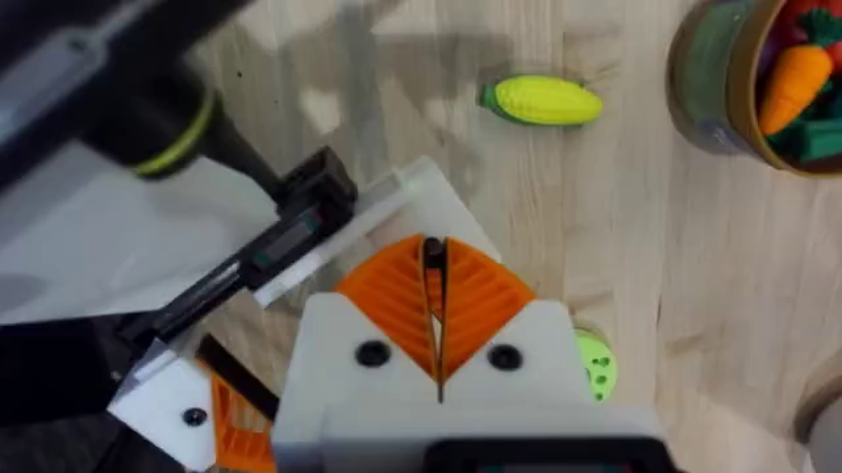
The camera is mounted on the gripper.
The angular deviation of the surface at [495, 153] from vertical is 90°.
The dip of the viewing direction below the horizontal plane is 69°.
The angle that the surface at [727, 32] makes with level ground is 85°.
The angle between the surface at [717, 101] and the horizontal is 85°.
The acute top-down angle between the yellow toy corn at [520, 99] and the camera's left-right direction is 1°.
